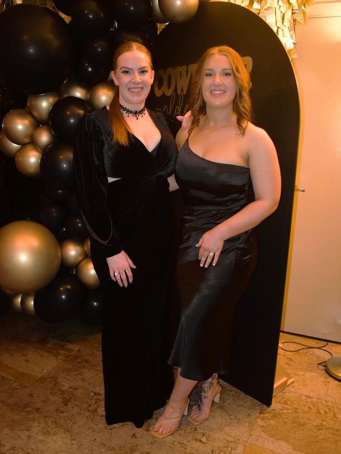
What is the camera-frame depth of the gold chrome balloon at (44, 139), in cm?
244.1
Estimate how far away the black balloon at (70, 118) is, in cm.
227.0
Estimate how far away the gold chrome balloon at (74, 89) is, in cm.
244.9
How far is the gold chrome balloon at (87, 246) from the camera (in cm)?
262.7
